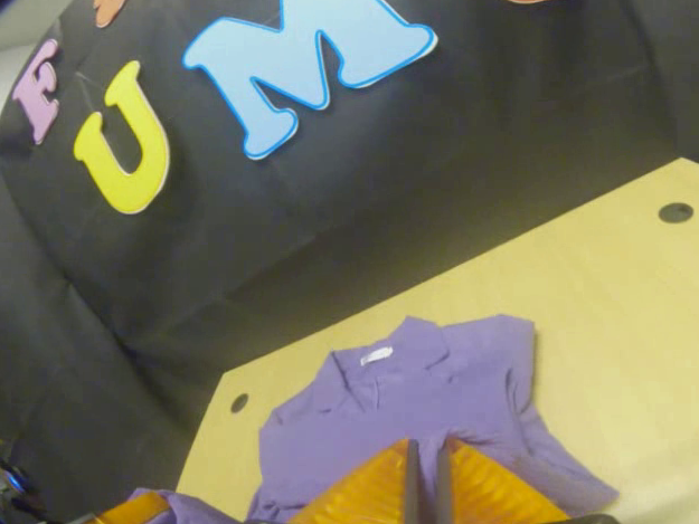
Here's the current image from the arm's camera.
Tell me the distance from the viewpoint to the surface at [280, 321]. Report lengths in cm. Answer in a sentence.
From the viewpoint of this photo, the surface at [280, 321] is 73.0 cm away.

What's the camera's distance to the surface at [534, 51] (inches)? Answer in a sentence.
The camera is separated from the surface at [534, 51] by 15.4 in.

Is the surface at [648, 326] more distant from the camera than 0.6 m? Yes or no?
no

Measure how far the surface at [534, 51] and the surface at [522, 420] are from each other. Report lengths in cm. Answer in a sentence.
Between the surface at [534, 51] and the surface at [522, 420], the distance is 55.0 cm.

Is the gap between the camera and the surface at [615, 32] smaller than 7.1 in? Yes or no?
no

